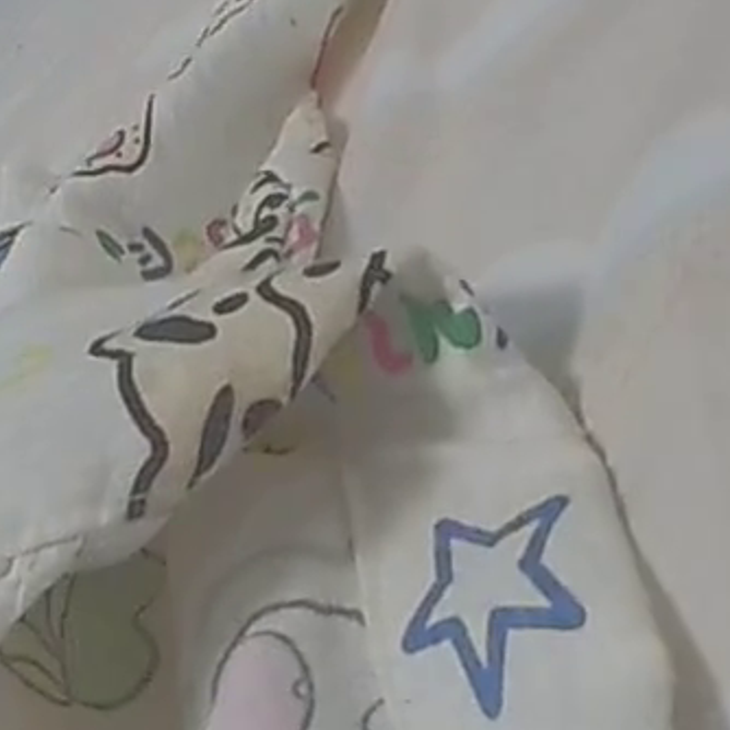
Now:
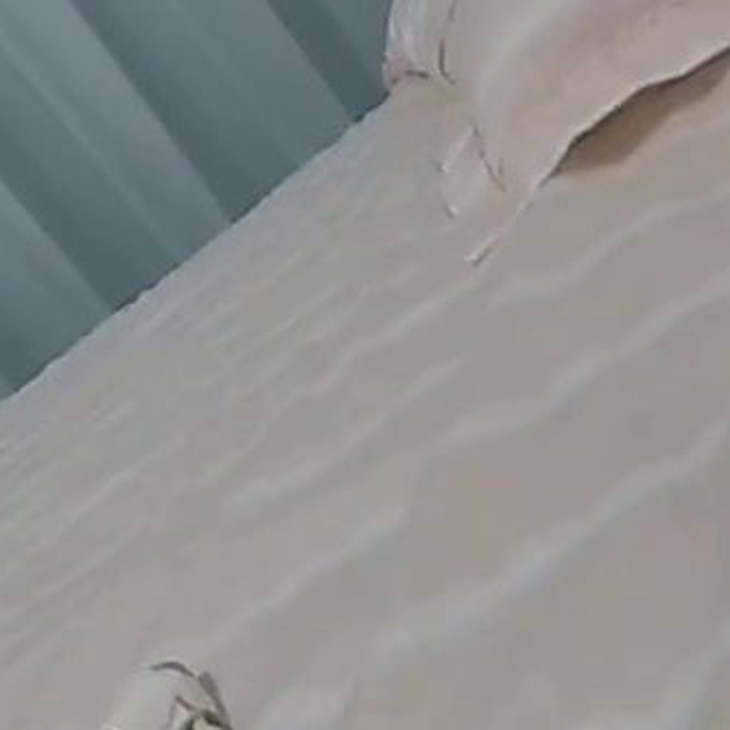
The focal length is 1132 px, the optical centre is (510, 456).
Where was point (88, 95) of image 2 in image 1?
out of view
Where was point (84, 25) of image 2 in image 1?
out of view
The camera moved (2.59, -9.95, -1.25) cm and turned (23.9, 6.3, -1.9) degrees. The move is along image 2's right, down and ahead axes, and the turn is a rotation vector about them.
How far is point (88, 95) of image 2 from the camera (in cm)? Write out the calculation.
In image 1: out of view, so can't triangulate
Depth by eye ≈ 134.4 cm
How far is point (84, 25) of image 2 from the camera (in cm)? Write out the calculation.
In image 1: out of view, so can't triangulate
Depth by eye ≈ 131.1 cm
